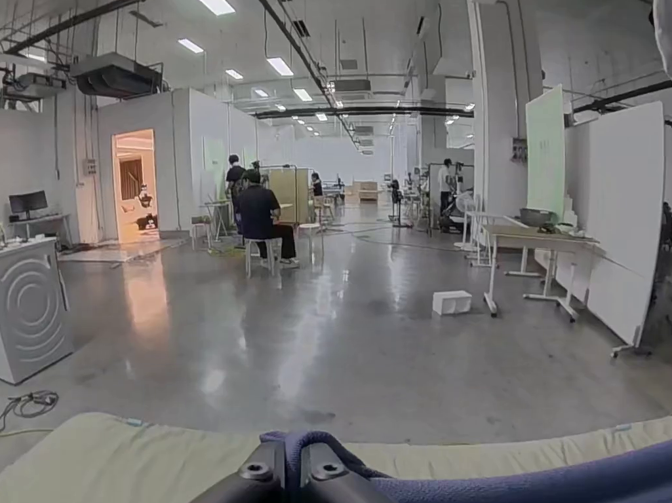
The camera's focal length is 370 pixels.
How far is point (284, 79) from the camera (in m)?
7.020
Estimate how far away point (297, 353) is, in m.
2.458
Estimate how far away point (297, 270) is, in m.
4.564
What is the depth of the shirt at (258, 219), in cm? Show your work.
Actual size ≈ 61.5 cm
Edge pixels: (258, 185), (258, 239)
Size in the image = 239 - 185 = 54 px
Distance from the camera = focal length · actual size / size in the image = 370 · 61.5 / 54 = 421.4 cm
